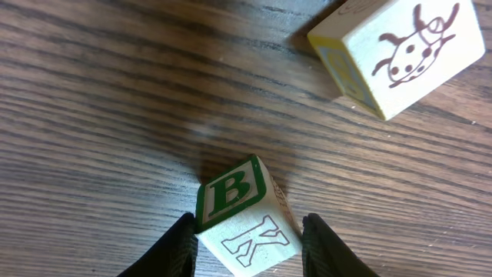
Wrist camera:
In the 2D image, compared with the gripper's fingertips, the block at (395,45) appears higher.
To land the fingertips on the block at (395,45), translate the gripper 0.039m to the right, 0.066m up and 0.004m back.
